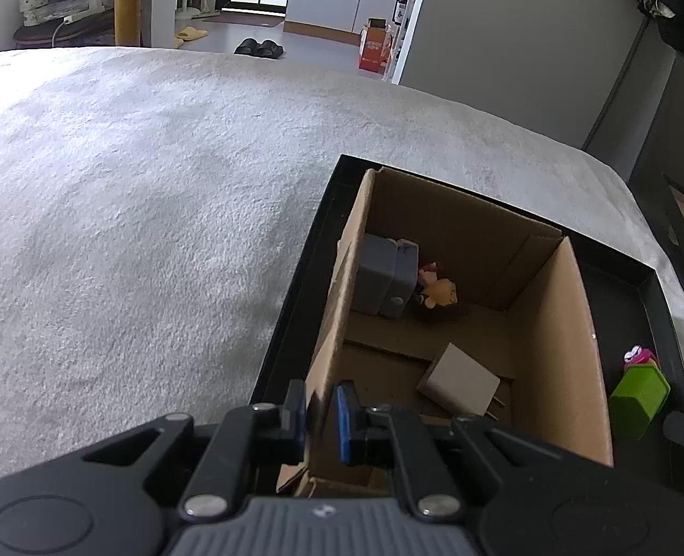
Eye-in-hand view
From this vantage point, how far off is the point at column 116, row 17, in cm? Round it. Just the number.
Answer:
75
Under 61 cm from the camera, the point at column 159, row 149?
Answer:
yes
What's the distance from my viewpoint to the point at column 521, row 62, in cm? Round it. Just the number.
Answer:
127
Depth-wise, the point at column 406, row 154 or the point at column 468, row 199: which comes first?
Answer:
point at column 468, row 199
Estimate the distance between the camera and the point at column 330, row 39. I need it in cm. Round it. Just the number.
Answer:
229
Any idea how far the point at column 330, row 39 is from the point at column 116, row 17, in cm? Round it. Just the number.
Answer:
185
How far is the point at column 550, row 60 from where the picture was taken, in cm? Round it. Just the number.
Answer:
124
